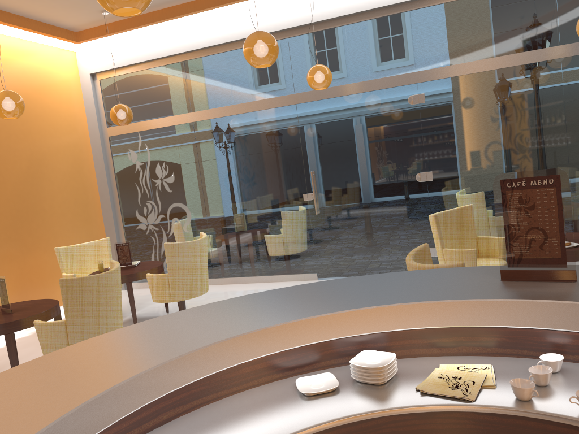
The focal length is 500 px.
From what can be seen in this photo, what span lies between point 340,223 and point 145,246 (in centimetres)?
325

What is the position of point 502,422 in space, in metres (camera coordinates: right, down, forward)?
(0.67, 0.64, 1.57)

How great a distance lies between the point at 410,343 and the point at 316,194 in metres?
5.08

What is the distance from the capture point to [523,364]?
5.99 ft

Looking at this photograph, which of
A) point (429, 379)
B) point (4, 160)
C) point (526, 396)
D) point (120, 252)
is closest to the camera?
point (526, 396)

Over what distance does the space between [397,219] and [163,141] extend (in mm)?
3724

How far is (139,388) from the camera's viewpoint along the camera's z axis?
57.4 inches

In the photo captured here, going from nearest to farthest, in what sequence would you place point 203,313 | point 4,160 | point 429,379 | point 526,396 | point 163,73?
point 526,396, point 429,379, point 203,313, point 4,160, point 163,73

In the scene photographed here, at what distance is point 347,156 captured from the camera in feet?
22.3

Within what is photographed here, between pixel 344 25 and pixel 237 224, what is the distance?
3158 mm

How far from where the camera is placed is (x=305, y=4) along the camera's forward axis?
21.8ft

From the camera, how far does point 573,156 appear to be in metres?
5.93

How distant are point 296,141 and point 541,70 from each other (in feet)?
10.3

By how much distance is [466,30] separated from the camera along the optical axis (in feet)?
20.1

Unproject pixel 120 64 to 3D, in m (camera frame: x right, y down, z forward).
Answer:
(-2.59, -2.34, 7.67)

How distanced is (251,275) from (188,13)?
3.78 meters

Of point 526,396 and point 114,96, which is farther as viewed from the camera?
point 114,96

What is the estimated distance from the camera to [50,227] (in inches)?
280

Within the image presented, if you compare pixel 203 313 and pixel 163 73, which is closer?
pixel 203 313

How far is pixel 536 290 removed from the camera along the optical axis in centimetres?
177

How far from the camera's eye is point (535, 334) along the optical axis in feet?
6.06

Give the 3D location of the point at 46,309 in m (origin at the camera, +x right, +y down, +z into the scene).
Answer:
(-2.14, 0.82, 4.40)

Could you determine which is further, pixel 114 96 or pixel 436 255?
pixel 114 96
